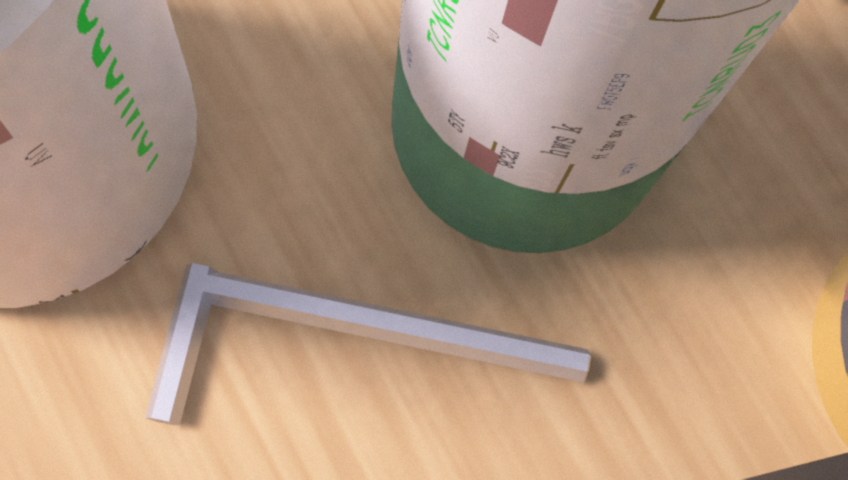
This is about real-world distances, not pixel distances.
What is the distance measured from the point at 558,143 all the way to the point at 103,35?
71mm

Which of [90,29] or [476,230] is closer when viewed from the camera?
[90,29]

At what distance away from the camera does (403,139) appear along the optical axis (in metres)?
0.237

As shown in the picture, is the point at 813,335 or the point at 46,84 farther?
the point at 813,335

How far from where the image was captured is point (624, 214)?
0.241 m

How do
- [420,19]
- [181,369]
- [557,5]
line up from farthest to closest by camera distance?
[181,369] > [420,19] > [557,5]

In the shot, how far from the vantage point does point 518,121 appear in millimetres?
183

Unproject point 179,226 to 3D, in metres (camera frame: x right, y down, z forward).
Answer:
(-0.051, -0.003, 0.244)

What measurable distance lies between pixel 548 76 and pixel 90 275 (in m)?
0.108

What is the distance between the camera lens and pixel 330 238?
0.245 meters

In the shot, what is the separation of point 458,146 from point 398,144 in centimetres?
4.0

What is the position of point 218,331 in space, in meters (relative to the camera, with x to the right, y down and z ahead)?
(-0.042, 0.019, 0.238)

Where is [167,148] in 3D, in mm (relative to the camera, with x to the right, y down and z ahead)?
(-48, -17, 218)

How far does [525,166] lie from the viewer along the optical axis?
0.199 metres

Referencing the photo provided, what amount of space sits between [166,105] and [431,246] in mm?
66

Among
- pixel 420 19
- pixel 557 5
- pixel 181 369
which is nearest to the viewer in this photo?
pixel 557 5

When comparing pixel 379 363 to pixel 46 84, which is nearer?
pixel 46 84

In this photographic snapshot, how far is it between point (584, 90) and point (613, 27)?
0.064 ft

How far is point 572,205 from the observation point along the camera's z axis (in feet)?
0.709

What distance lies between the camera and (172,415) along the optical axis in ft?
0.746

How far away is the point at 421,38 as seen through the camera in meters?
0.189

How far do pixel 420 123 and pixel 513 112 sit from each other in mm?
38

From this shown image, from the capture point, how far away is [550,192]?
209mm
